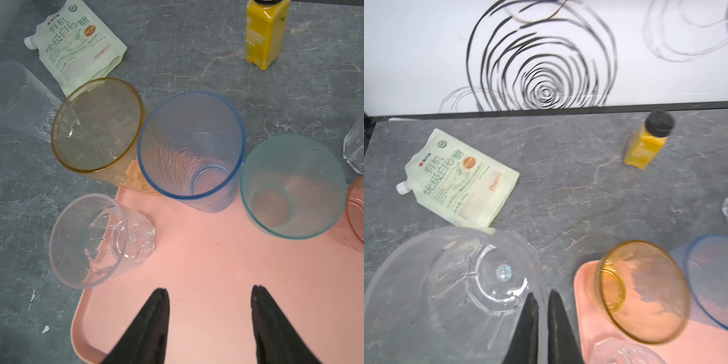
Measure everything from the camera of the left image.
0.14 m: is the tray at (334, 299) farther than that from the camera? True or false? true
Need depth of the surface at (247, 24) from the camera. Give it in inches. 10.3 in
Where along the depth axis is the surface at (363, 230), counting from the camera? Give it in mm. 212 mm
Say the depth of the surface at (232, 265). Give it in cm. 25.1 cm
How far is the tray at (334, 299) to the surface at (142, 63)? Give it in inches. 17.2 in
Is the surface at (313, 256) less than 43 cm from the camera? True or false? true
